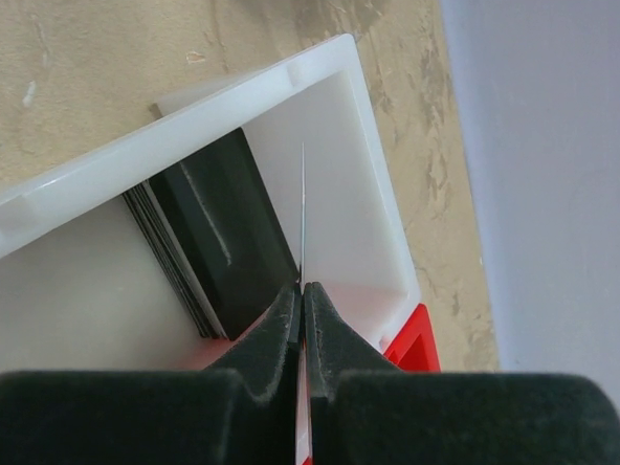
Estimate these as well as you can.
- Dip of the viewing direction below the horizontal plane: 42°
